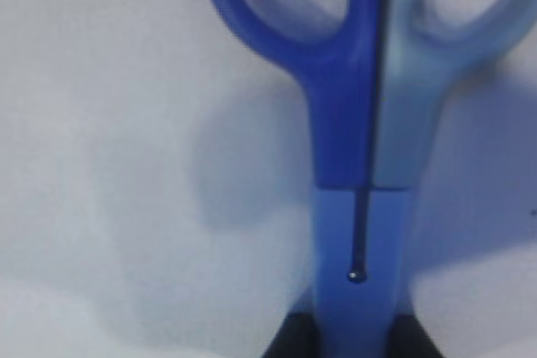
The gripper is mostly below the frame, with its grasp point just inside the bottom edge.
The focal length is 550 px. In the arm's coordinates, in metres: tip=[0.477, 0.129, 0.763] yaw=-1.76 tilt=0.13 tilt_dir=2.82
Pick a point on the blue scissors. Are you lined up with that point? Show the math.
Blue scissors: pixel (363, 185)
Where the gripper would land: (352, 354)
Error right in the image: about 0.001 m
Error up in the image: about 0.044 m
Image right, in the arm's axes = (cos(yaw), sin(yaw)) = (cos(-1.76), sin(-1.76)) = (-0.188, -0.982)
Image up, in the arm's axes = (-sin(yaw), cos(yaw)) = (0.982, -0.188)
Move = error right * image right + error up * image up = 0.001 * (-0.188, -0.982) + 0.044 * (0.982, -0.188) = (0.043, -0.009) m
Target = tip + move = (0.477, 0.129) + (0.043, -0.009) = (0.520, 0.120) m
Distance to move = sqrt(0.043^2 + (-0.009)^2) = 0.044 m
Lined up (within 0.02 m)? 0.044 >= 0.02, so no
